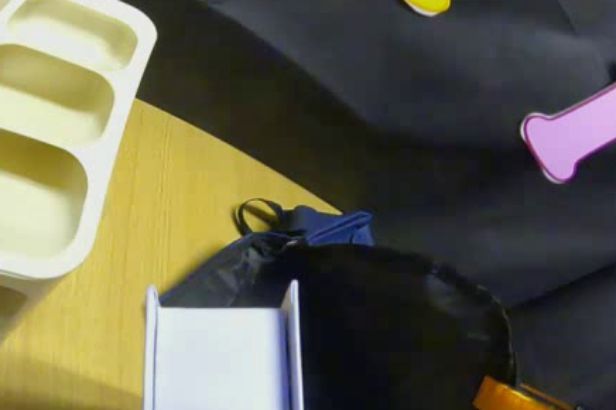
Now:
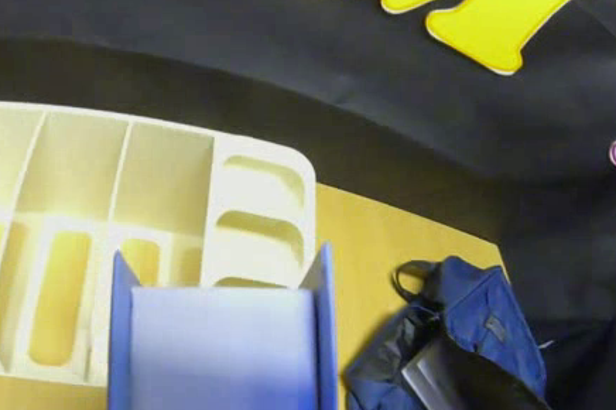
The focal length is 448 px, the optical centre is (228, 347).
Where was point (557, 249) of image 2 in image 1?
[421, 228]
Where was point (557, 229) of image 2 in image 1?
[429, 205]
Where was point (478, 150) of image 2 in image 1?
[365, 89]
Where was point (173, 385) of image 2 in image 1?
moved
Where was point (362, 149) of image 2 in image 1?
[226, 64]
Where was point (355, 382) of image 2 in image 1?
hidden
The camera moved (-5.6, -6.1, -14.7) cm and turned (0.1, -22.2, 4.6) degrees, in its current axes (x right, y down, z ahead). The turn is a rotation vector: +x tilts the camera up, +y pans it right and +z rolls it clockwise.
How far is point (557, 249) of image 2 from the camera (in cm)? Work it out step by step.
In image 1: (421, 228)
Lens distortion: too large to triangulate
Depth ≈ 67.2 cm
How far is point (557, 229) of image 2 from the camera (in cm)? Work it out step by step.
In image 1: (429, 205)
Lens distortion: too large to triangulate
Depth ≈ 63.3 cm
